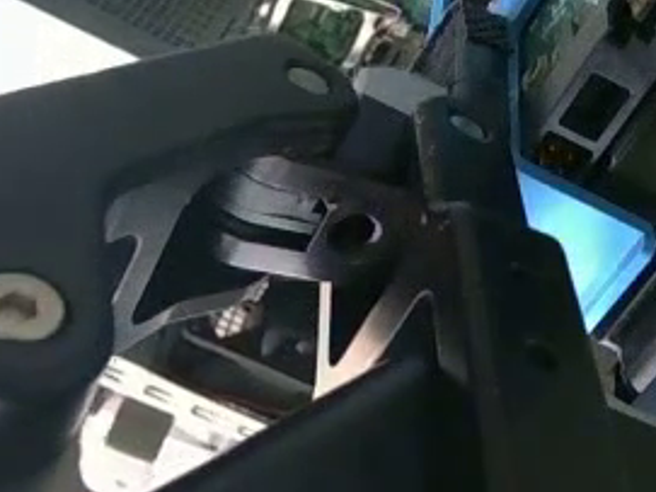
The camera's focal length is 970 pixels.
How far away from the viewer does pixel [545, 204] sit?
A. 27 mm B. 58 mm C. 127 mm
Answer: C
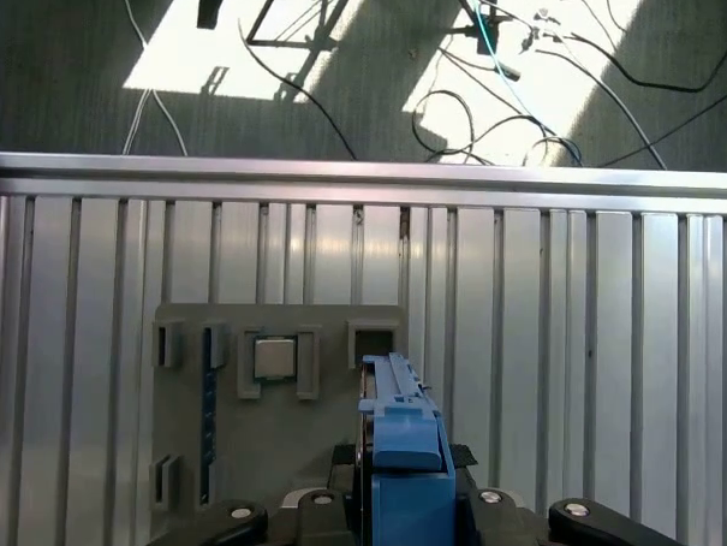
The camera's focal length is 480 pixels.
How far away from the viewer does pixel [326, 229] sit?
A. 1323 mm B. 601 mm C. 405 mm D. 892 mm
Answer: C
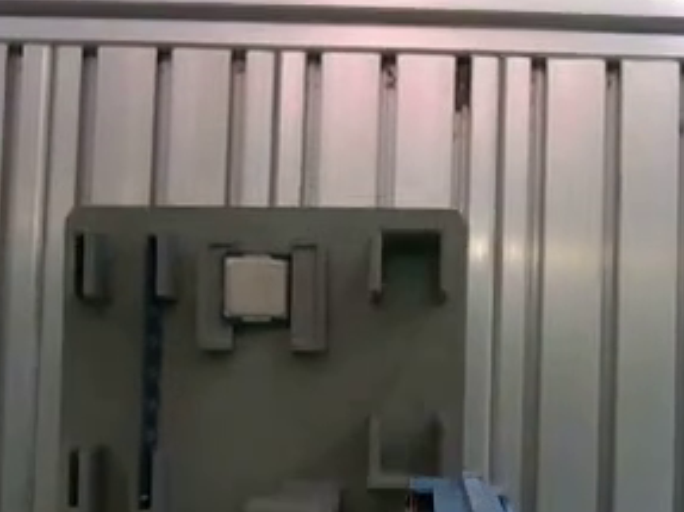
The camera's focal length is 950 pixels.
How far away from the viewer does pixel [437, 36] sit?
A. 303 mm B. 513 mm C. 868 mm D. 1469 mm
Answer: B
